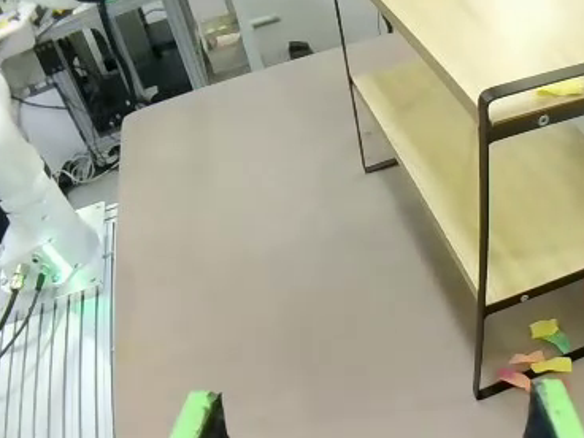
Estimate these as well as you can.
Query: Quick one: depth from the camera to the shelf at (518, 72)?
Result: 13.8 in.
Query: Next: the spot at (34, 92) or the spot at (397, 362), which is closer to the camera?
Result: The spot at (397, 362).
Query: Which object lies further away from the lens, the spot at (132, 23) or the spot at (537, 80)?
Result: The spot at (132, 23).
